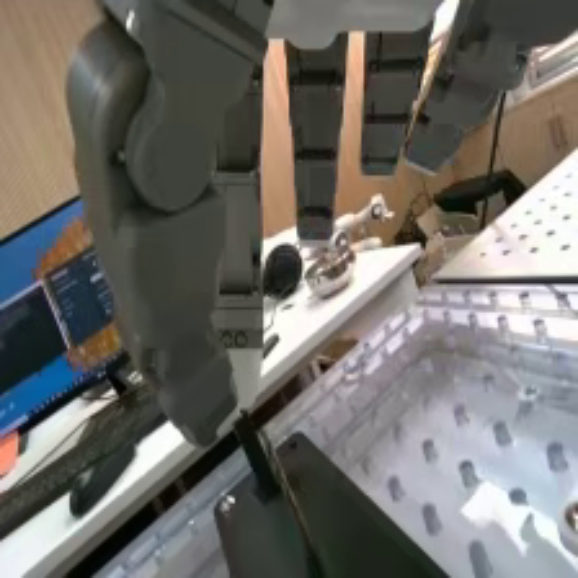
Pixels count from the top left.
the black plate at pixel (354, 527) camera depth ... 15.6 centimeters
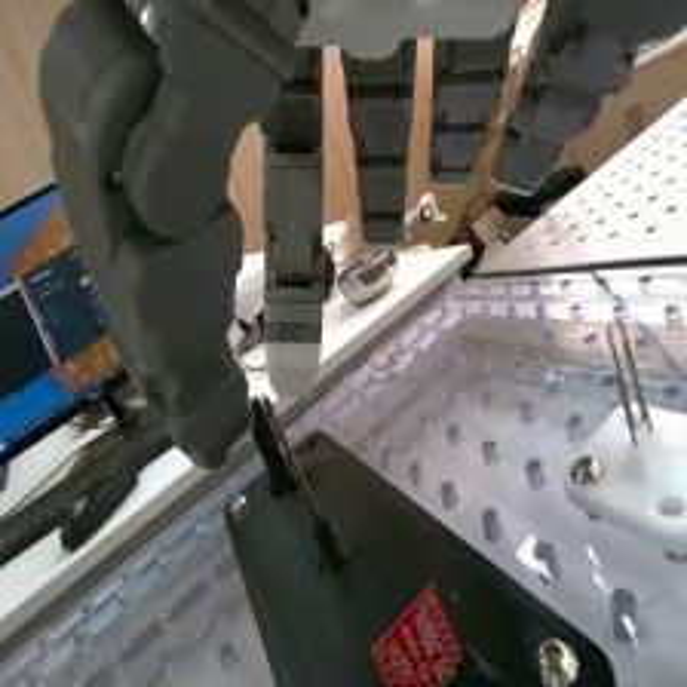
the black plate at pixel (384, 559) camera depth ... 15.0 centimeters
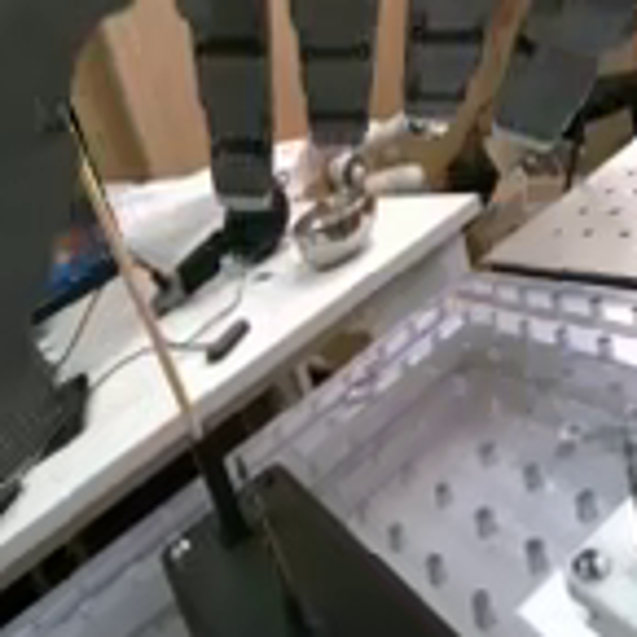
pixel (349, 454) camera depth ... 29.7 centimeters
